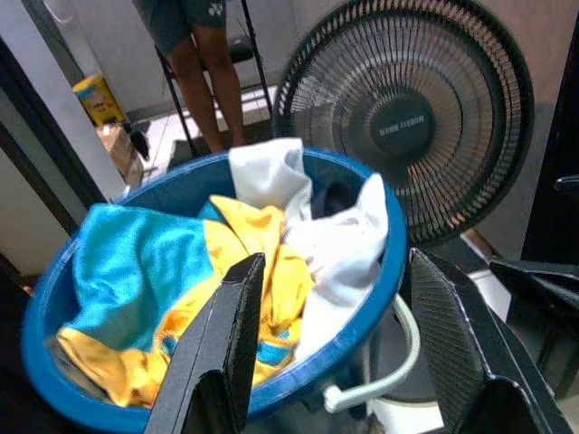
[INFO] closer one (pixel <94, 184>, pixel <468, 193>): pixel <468, 193>
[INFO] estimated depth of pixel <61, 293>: 305 mm
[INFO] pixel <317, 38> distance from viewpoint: 473 mm
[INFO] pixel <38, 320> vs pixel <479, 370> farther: pixel <38, 320>
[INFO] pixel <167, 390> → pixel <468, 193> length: 521 mm
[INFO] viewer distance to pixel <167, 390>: 67 mm
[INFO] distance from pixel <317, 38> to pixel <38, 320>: 424 mm
